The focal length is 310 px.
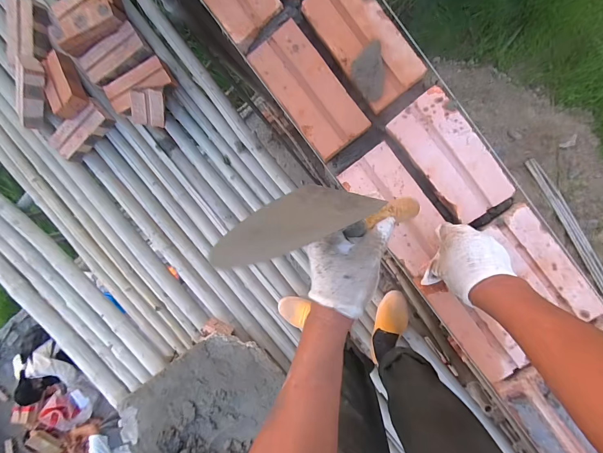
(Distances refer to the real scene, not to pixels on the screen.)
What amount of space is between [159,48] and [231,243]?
0.999 meters

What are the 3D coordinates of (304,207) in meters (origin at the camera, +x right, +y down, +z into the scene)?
(0.003, -0.017, 0.279)

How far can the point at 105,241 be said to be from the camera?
1107 millimetres

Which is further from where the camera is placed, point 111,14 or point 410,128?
point 111,14

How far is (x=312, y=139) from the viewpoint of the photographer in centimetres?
49.2

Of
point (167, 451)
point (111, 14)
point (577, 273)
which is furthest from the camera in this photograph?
point (167, 451)

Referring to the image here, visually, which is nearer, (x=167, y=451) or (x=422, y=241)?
(x=422, y=241)

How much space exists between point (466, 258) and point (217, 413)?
3.310ft

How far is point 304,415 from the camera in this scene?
29.8 centimetres

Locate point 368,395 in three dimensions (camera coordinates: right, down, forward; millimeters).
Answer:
(168, 421, 779)

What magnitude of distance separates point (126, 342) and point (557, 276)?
1284 millimetres

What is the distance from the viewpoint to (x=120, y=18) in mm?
897

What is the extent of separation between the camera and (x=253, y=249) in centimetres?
22.7

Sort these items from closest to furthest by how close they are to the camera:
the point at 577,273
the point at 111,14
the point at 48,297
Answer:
the point at 577,273 < the point at 111,14 < the point at 48,297

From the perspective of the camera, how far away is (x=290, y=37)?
1.561 feet

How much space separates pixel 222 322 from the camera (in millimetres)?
1084

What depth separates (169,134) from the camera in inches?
39.96

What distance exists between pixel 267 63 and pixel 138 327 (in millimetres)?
1074

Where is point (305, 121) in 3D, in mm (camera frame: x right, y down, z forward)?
(7, -164, 487)

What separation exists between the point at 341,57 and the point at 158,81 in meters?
0.664

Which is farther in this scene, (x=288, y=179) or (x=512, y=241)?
(x=288, y=179)

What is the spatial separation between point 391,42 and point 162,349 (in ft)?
3.901

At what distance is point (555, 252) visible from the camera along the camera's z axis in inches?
18.59
